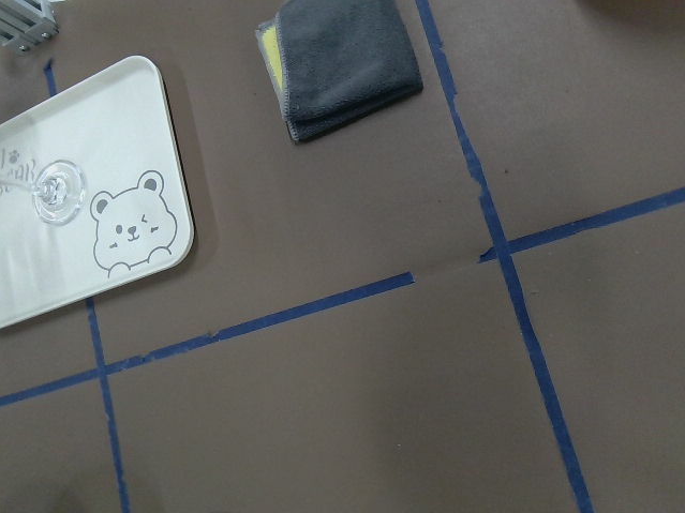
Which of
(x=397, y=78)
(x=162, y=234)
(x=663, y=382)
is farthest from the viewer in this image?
(x=162, y=234)

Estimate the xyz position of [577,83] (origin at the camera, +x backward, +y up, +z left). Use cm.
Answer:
(-37.4, 13.2, -17.8)

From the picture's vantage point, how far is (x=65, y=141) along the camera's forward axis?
1.756ft

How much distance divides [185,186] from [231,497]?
289mm

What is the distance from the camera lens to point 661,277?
13.57 inches

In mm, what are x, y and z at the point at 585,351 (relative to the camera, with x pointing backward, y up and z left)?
(-356, -69, -175)

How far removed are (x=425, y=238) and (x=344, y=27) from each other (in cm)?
19.7

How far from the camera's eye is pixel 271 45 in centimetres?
45.5

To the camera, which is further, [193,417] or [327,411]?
[193,417]

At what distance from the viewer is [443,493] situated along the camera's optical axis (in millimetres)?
379

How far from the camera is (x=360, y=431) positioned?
404 millimetres

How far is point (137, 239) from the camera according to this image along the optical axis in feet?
1.61

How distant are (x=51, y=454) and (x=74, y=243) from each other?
21.7 centimetres

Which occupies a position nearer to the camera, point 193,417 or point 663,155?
point 663,155

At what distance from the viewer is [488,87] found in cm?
39.6

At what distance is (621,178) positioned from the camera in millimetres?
359

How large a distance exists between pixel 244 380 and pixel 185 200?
0.18 m

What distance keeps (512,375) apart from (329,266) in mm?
169

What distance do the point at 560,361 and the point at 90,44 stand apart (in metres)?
0.56

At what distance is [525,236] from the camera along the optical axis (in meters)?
0.38

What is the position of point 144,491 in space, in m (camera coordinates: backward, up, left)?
(-0.466, -0.220, 0.186)

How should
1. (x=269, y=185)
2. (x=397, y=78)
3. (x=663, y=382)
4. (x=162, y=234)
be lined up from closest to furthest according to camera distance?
(x=663, y=382) → (x=397, y=78) → (x=269, y=185) → (x=162, y=234)
